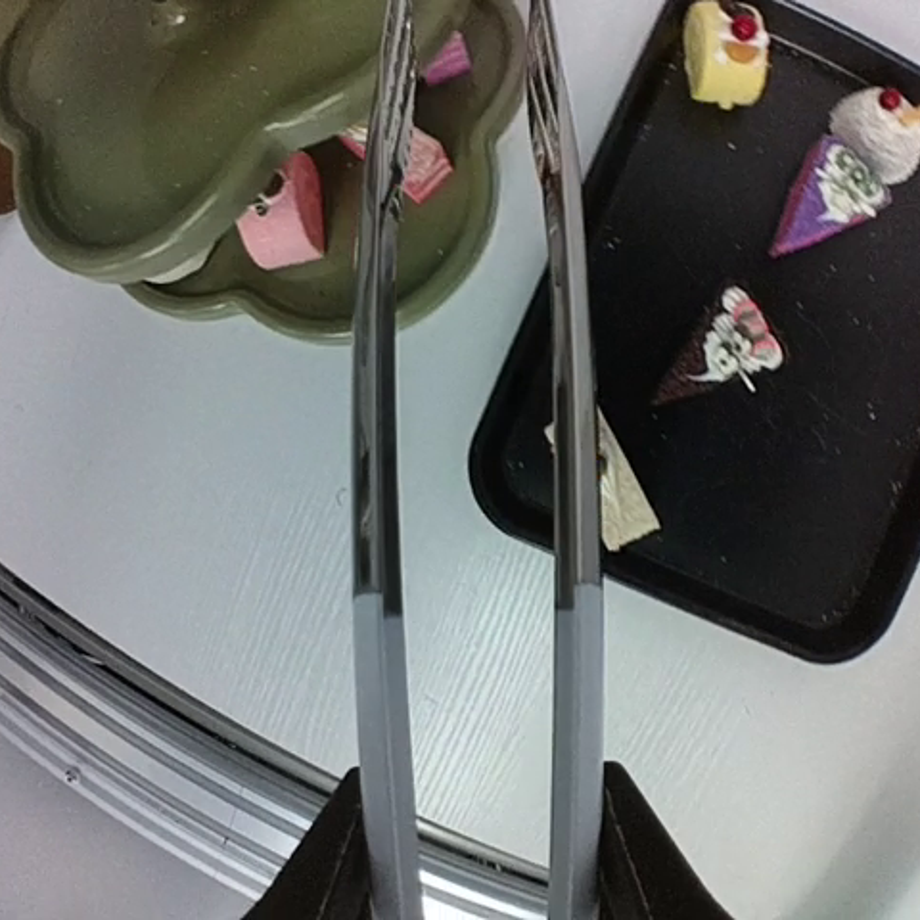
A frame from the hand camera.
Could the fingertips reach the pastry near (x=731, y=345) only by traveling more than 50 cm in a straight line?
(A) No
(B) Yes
A
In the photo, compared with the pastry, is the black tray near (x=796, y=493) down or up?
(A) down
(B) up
A
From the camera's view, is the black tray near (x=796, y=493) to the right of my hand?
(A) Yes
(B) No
A
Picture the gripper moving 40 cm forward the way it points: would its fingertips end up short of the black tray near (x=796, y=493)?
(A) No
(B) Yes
A
